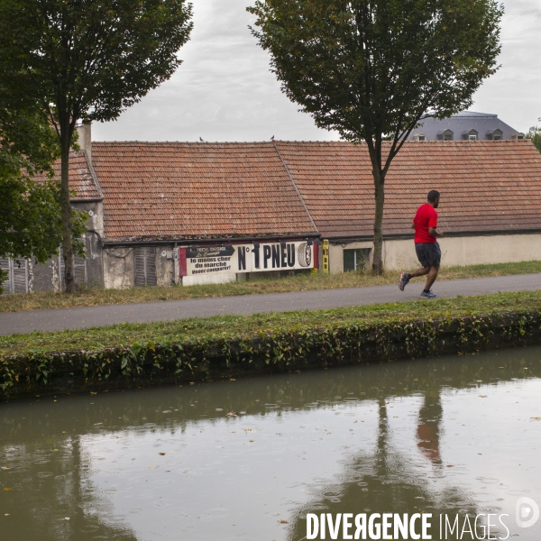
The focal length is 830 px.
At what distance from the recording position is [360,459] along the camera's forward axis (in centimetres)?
596

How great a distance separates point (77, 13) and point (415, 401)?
13412 mm

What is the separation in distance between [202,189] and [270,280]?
42.0 ft

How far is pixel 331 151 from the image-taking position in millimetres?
38719

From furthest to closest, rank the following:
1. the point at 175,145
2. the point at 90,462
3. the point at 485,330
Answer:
1. the point at 175,145
2. the point at 485,330
3. the point at 90,462

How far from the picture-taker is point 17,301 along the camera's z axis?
1789 centimetres

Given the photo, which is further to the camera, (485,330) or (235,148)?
(235,148)

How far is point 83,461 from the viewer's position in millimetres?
6160

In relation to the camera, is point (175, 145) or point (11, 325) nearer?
point (11, 325)

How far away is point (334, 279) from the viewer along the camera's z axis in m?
22.0

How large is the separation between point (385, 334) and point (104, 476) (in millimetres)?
5017

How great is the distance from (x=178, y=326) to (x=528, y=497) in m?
5.88

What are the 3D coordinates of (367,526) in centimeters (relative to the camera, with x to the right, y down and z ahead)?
(55, 146, 474)

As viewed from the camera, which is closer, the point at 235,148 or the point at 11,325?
the point at 11,325

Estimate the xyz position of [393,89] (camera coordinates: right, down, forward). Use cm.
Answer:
(344, -506, 2325)

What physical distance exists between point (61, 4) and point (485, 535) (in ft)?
52.9

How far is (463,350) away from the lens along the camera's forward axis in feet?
34.7

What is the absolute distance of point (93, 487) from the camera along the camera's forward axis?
5.50m

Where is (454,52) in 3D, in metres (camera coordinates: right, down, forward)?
(5.06, -5.97, 22.80)

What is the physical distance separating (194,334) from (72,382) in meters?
1.55

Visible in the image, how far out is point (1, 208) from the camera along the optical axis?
19219mm

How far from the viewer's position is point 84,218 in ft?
71.5

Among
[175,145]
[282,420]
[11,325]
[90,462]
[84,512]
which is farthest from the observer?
[175,145]
